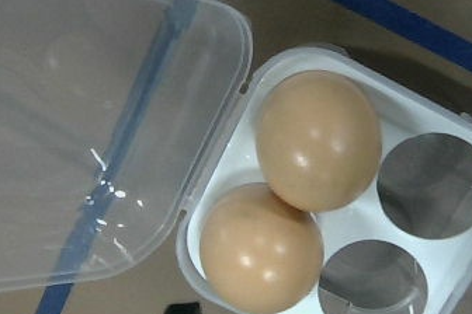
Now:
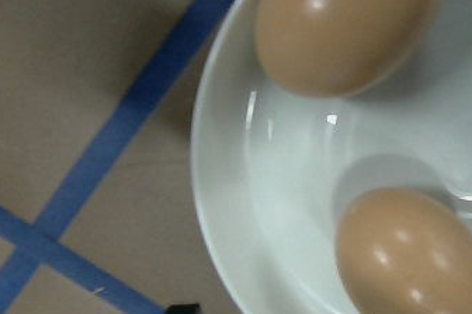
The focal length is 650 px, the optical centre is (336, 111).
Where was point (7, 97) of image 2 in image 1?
out of view
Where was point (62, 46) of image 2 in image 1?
out of view
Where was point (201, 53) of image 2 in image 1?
out of view
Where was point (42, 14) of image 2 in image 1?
out of view
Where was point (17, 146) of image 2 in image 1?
out of view
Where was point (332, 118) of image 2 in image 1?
out of view
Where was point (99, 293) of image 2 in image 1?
out of view
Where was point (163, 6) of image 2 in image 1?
out of view
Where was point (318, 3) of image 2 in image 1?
out of view
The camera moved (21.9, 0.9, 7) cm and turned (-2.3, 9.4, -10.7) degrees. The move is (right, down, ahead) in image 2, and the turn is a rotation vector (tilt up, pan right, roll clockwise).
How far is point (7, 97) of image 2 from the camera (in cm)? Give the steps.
In image 1: out of view, so can't triangulate
Estimated depth ≈ 20.2 cm
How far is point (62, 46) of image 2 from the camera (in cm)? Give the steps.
In image 1: out of view, so can't triangulate
Estimated depth ≈ 19.9 cm
